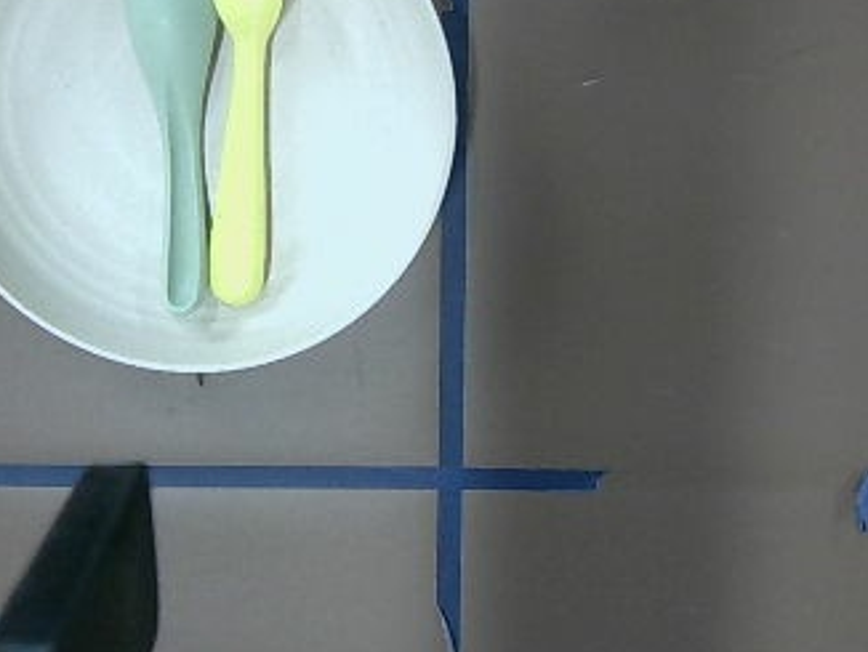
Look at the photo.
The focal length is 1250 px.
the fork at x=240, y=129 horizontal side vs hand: Left
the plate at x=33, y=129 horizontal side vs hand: Left
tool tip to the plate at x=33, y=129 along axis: 32 centimetres
